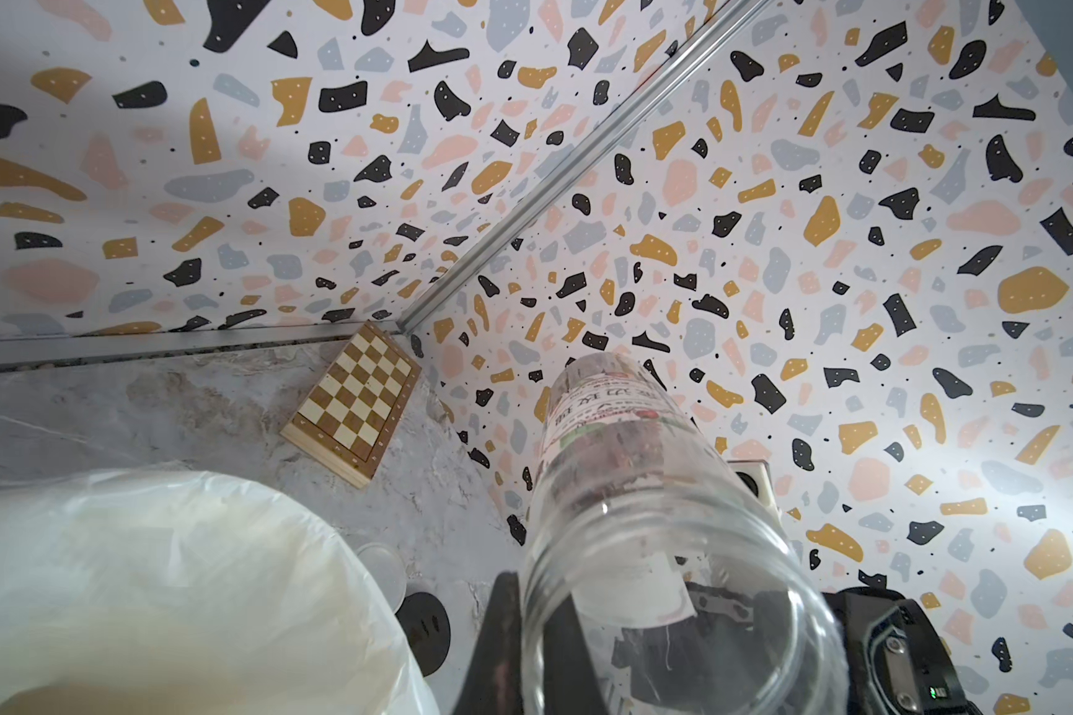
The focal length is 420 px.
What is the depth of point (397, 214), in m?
0.552
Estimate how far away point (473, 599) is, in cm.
60.9
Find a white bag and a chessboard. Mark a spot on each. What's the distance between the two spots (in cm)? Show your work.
White bag: pixel (145, 592), depth ≈ 17.6 cm
Chessboard: pixel (340, 427), depth ≈ 54.1 cm
Difference across the image ≈ 8.9 cm
Depth difference = 54.1 - 17.6 = 36.5 cm
Straight-line distance = √(difference across the image² + depth difference²) = √(8.9² + 36.5²) = 37.6 cm
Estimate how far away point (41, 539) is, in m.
0.125
